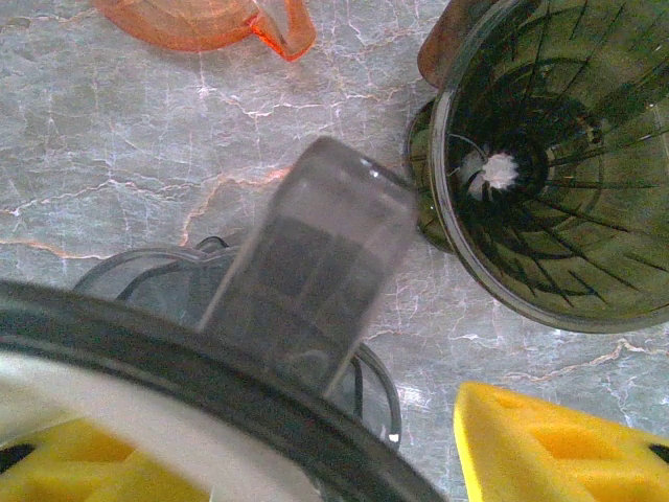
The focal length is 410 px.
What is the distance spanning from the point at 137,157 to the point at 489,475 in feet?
0.629

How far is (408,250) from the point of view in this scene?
7.79 inches

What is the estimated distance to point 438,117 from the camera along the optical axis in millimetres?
112

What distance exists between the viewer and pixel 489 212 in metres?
0.193

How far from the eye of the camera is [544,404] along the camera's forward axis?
0.078m

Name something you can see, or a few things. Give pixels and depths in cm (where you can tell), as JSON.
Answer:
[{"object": "marble tabletop", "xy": [157, 157], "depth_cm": 19.4}, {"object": "smoky handle", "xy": [314, 261]}]

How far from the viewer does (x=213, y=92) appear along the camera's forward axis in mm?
191

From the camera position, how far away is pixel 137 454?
6.1cm

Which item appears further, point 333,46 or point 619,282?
point 333,46

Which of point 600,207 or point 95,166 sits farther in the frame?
point 95,166

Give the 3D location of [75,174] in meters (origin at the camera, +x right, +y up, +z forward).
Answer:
(-0.126, 0.035, 0.194)

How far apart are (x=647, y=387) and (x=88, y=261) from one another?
291 mm

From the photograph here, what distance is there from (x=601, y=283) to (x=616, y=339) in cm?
9.7

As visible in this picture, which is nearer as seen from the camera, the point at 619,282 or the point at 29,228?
the point at 619,282

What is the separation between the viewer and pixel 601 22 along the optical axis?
0.124 meters

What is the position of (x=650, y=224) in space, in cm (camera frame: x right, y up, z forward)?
(10.9, 0.8, 14.1)

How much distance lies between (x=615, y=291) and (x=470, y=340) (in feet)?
0.280

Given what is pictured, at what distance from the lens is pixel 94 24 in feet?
0.612
